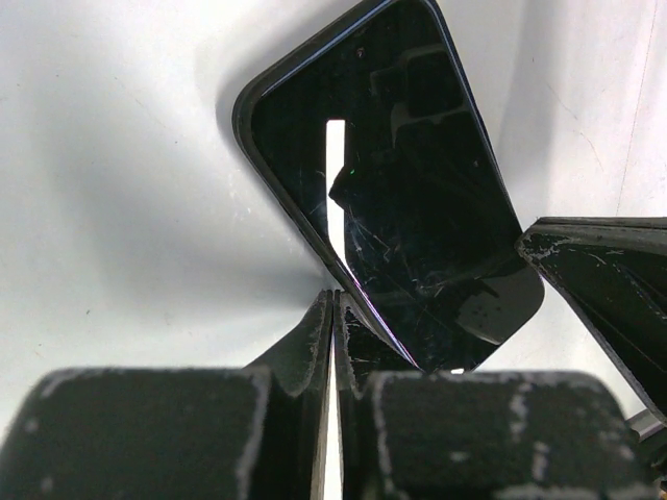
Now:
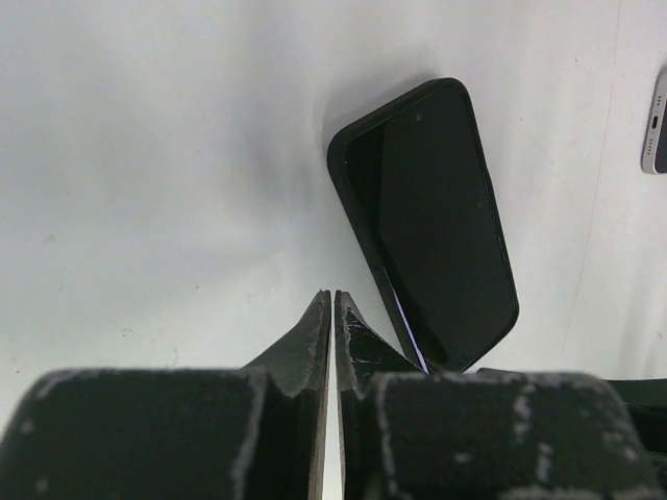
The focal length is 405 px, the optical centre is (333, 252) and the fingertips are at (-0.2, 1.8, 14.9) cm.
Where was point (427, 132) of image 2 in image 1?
[380, 69]
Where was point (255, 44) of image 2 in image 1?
out of view
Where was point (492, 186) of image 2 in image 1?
[489, 138]
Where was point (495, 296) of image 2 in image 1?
[507, 278]
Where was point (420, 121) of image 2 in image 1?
[364, 57]
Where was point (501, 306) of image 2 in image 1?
[520, 288]
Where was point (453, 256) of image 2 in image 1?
[444, 234]
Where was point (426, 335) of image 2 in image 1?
[414, 334]
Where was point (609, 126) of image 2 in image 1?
[648, 64]
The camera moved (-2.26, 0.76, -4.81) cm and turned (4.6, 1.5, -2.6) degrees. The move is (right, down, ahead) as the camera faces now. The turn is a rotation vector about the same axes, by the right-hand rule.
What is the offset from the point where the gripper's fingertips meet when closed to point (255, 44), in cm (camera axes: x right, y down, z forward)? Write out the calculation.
In image 1: out of view, so can't triangulate
Estimated depth: about 14.4 cm
Right of the camera = (x - centre x) * depth / focal length = (255 - 333) * 14.4 / 405 = -2.8 cm
Down from the camera = (y - centre y) * depth / focal length = (44 - 252) * 14.4 / 405 = -7.4 cm
From the fingertips = (right, down, depth) - fingertips = (-2.8, -7.4, 14.4) - (-0.2, 1.8, 14.9) = (-2.6, -9.2, -0.5) cm
Between the fingers? no
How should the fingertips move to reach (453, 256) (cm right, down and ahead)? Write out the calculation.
In image 1: (444, 234)
Lens distortion: small
With the camera's turn undone = (444, 234) rotated by (-4.6, -1.5, 2.6) degrees = (433, 271)
Disparity in x = 433 - 453 = -20 px
Pixels from centre = 433 - 333 = 100 px
Depth = (focal length * move right - pixels from centre * move ahead) / disparity = (405 * (-2.26) - 100 * (-4.81)) / (-20) = (-915.3 - (-481)) / (-20) = -434.3 / (-20) = 21.7 cm
Right of the camera = (x - centre x) * depth / focal length = (453 - 333) * 21.7 / 405 = 6.4 cm
Down from the camera = (y - centre y) * depth / focal length = (256 - 252) * 21.7 / 405 = 0.2 cm
From the fingertips = (right, down, depth) - fingertips = (6.4, 0.2, 21.7) - (-0.2, 1.8, 14.9) = (6.6, -1.6, 6.8) cm
Between the fingers? no
